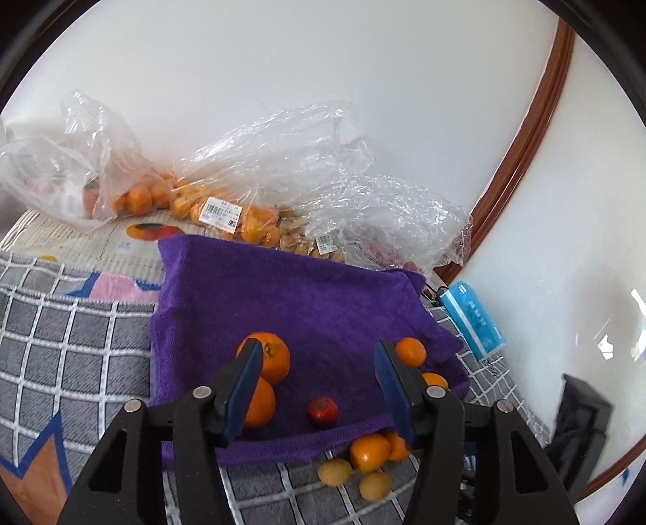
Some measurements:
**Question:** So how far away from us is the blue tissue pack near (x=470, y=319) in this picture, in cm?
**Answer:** 39.8

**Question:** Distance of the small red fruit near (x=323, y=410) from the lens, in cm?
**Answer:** 17.1

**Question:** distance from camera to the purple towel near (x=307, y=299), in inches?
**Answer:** 11.7

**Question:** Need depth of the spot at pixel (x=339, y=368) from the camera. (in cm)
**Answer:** 23.7

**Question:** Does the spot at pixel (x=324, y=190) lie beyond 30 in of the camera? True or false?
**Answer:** false

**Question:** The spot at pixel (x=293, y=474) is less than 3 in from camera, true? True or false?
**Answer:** false

